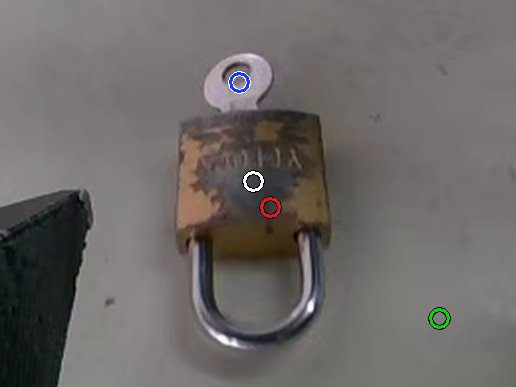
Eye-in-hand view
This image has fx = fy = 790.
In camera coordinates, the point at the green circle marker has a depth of 11 centimeters.
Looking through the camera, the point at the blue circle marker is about 14 centimeters away.
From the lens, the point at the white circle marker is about 12 centimeters away.
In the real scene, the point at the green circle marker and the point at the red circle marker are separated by 3 centimeters, point to point.
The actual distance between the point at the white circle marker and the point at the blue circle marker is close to 3 centimeters.
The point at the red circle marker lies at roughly 12 centimeters from the camera.
